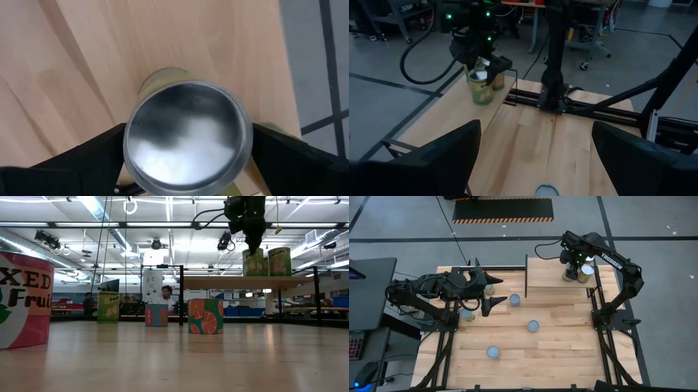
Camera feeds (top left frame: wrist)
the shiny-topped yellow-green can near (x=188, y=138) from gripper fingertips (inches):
0.5
